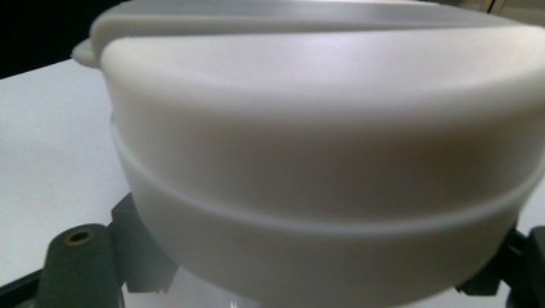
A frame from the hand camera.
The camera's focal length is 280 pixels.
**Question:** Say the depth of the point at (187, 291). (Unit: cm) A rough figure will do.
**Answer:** 13 centimeters

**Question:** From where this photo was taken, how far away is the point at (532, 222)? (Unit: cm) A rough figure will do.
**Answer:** 17 centimeters

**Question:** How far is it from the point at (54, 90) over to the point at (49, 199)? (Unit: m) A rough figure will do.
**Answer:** 0.19 meters

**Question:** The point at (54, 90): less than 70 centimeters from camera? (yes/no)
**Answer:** yes

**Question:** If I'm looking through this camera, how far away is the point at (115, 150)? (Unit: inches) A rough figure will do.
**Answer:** 9 inches

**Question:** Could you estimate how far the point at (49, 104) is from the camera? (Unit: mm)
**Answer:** 285 millimeters

